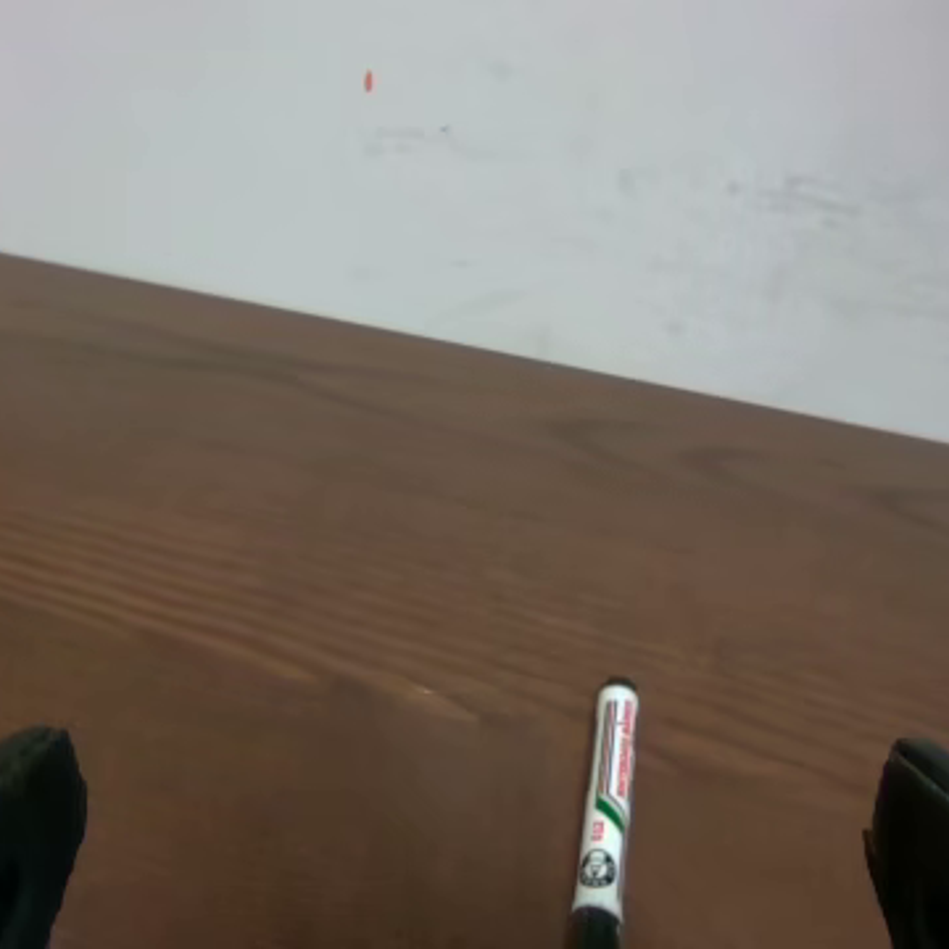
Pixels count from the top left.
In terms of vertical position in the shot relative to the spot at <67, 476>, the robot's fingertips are further down.
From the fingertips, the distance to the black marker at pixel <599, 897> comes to 0.185 metres.
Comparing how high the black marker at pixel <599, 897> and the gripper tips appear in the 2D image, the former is lower.
